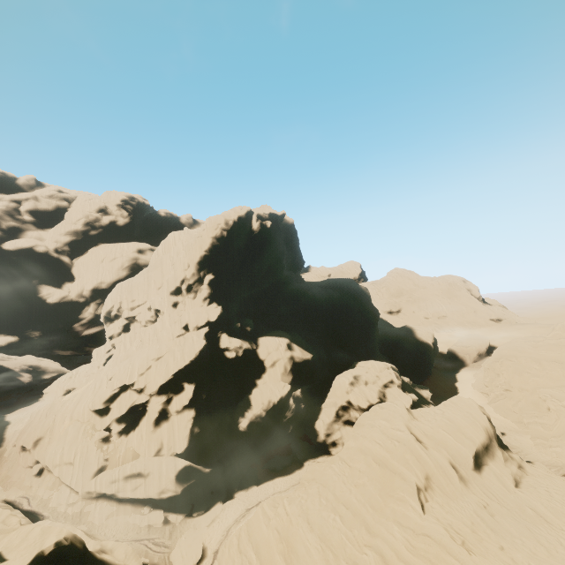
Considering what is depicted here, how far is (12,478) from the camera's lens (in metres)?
37.8

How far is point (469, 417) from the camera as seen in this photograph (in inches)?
1072

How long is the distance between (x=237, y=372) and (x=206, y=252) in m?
20.7

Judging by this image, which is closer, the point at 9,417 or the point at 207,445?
the point at 207,445

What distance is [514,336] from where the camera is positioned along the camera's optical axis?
79.0 meters

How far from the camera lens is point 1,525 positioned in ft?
68.2

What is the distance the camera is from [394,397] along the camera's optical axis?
43.3m

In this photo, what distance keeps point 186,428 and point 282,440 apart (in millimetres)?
15209

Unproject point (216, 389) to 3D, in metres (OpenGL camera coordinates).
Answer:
(-9.81, -15.99, -42.12)

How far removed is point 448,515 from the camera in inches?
752

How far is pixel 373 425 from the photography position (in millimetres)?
27531

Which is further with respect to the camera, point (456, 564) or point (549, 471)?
point (549, 471)

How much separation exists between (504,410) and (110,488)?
195ft

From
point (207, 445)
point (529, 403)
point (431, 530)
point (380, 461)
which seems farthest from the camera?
point (529, 403)

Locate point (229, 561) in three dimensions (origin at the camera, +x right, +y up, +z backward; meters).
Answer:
(-4.78, -24.99, -25.27)

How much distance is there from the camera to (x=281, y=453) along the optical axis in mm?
44062

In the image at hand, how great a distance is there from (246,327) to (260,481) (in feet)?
74.5

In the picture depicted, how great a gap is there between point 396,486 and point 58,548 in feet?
80.9

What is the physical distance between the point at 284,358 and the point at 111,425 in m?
26.8

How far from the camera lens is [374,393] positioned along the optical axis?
138 ft

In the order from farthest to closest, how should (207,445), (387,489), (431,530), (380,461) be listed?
1. (207,445)
2. (380,461)
3. (387,489)
4. (431,530)

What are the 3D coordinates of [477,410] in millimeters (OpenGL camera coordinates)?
(19401, -12714, -28156)

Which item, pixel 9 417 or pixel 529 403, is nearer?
pixel 529 403
